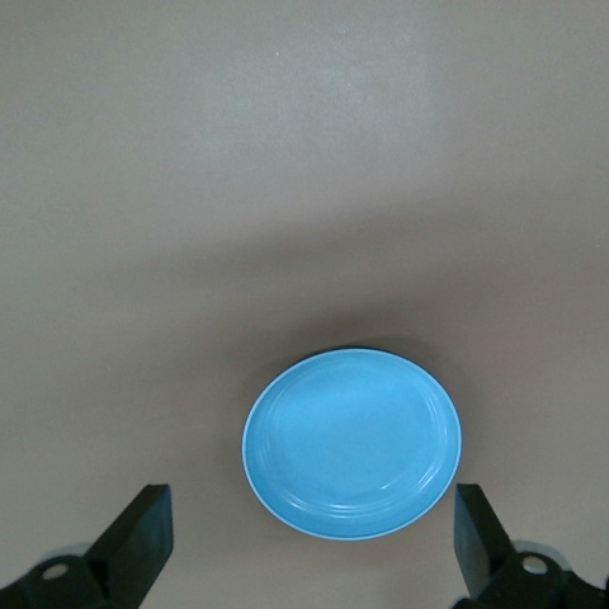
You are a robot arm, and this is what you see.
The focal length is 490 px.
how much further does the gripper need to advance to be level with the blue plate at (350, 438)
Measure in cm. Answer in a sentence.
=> The blue plate is 29.1 cm ahead.
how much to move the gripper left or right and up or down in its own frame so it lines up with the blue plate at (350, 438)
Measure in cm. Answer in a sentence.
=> Move the gripper 1.5 cm right and 8.4 cm down.
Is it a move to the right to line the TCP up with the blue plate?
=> yes
